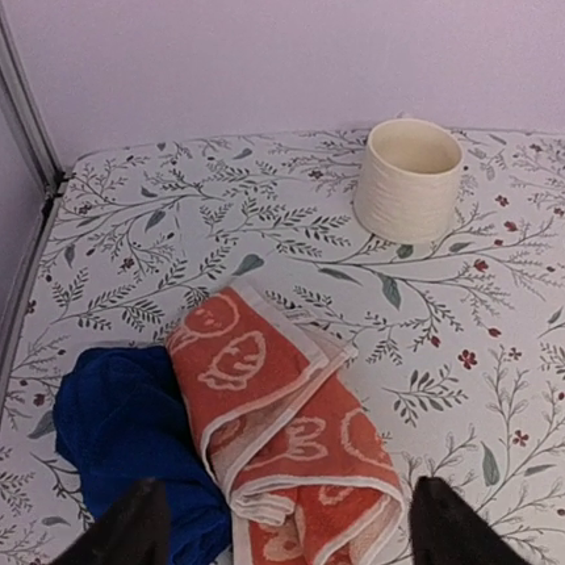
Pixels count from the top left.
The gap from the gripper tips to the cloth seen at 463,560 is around 4.2 centimetres.
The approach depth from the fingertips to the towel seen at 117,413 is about 12.5 centimetres.
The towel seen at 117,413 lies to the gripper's left.
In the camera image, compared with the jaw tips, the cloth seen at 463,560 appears lower.
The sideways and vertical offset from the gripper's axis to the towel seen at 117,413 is 10.3 centimetres left and 9.4 centimetres down.
